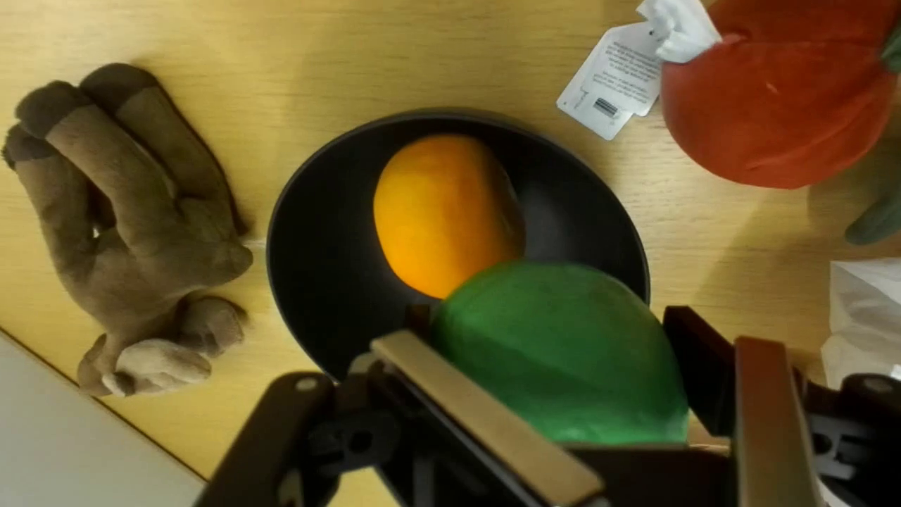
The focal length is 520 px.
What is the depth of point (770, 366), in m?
0.11
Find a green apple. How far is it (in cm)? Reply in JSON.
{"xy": [563, 359], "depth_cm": 12.2}
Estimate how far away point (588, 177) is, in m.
0.19
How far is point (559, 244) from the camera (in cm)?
26.8
